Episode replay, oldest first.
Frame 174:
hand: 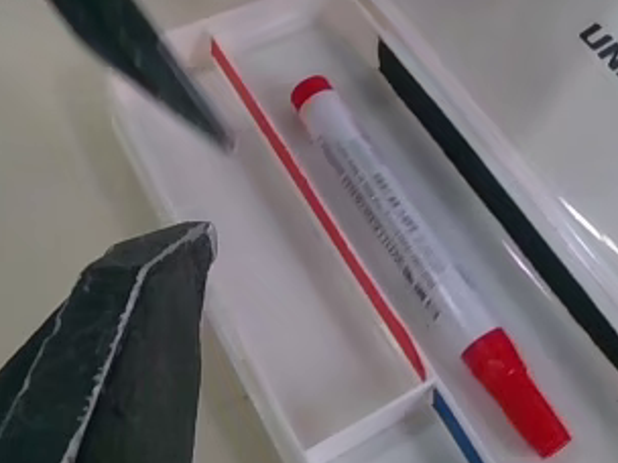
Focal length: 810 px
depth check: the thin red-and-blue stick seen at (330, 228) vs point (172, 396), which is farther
thin red-and-blue stick seen at (330, 228)
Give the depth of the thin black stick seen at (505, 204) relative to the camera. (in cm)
23.2
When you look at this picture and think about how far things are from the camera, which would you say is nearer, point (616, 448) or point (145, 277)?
point (145, 277)
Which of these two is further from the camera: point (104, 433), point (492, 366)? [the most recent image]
point (492, 366)
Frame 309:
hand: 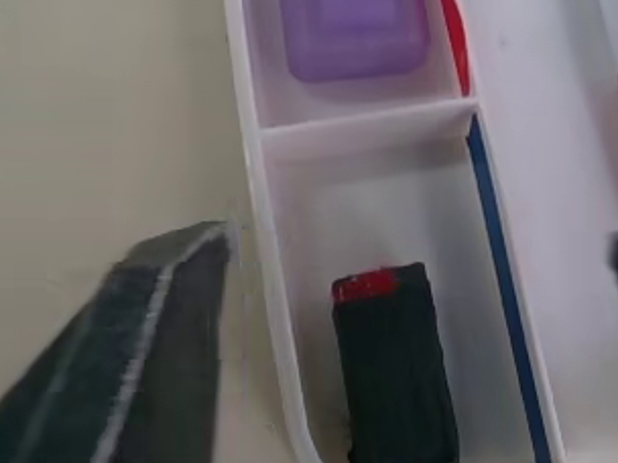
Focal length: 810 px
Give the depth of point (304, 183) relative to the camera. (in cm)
14.6
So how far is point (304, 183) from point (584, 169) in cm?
5.1
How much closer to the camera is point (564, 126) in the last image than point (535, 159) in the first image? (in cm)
9.1
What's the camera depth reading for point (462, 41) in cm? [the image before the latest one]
25.1
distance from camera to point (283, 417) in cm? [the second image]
13.7
